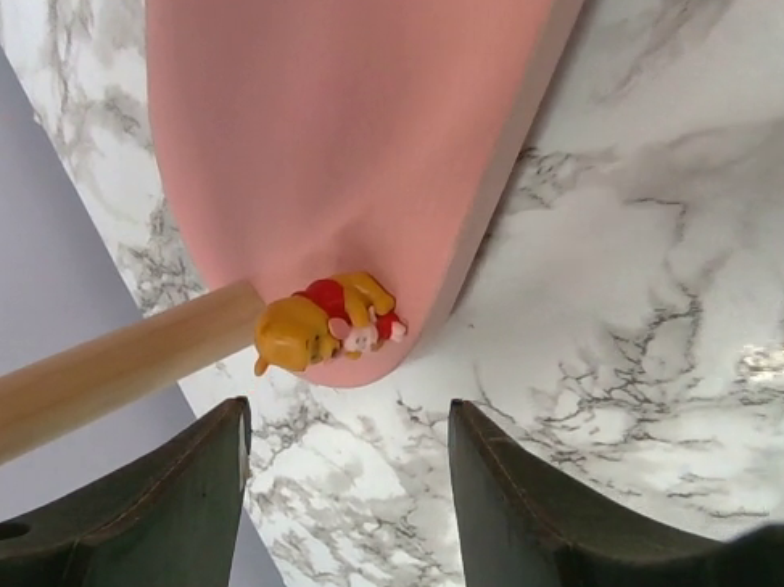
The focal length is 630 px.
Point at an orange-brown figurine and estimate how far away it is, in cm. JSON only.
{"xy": [343, 314], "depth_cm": 21.3}
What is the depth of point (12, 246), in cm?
47.6
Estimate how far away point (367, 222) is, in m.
0.218
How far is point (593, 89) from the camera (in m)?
0.174
